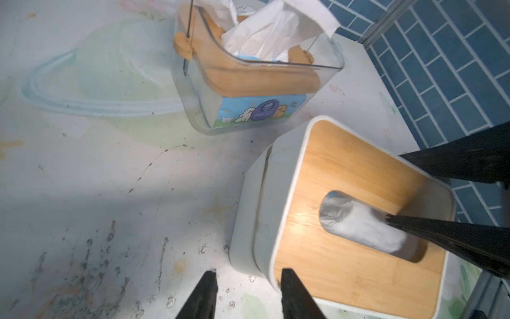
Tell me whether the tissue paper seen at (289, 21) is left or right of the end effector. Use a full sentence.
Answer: To center on the tissue paper seen at (289, 21), the arm must translate right.
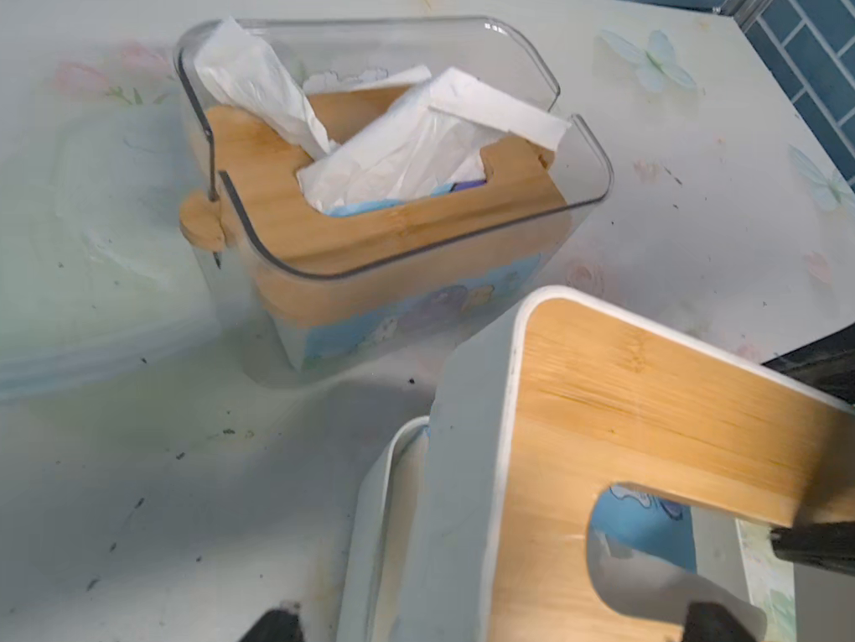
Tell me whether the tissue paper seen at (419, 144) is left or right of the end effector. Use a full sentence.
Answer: To center on the tissue paper seen at (419, 144), the arm must translate left.
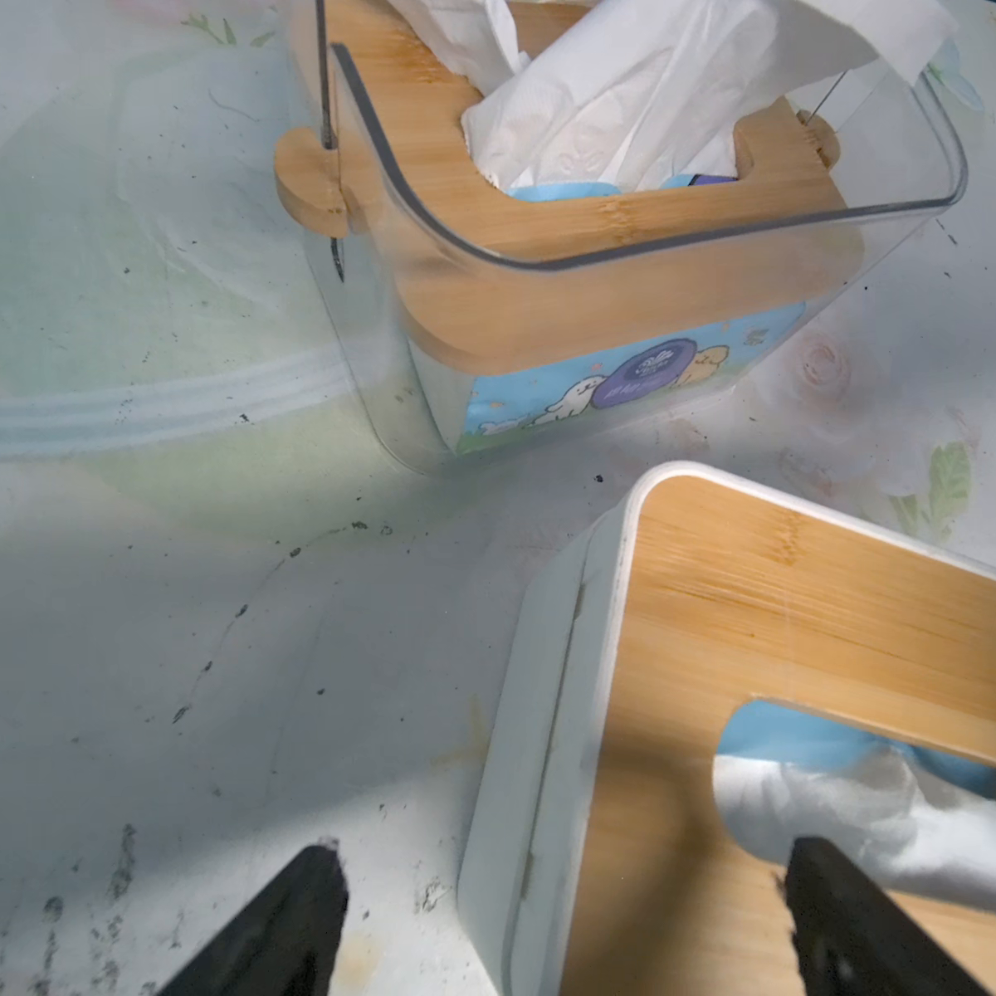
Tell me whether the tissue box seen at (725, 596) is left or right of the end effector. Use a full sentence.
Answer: To center on the tissue box seen at (725, 596), the arm must translate right.
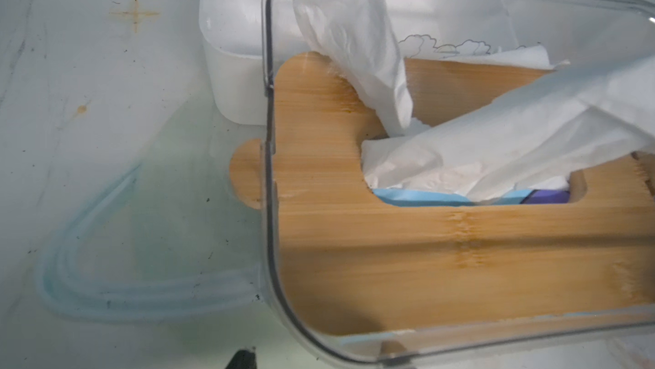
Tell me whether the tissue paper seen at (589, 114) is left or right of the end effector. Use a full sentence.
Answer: To center on the tissue paper seen at (589, 114), the arm must translate right.
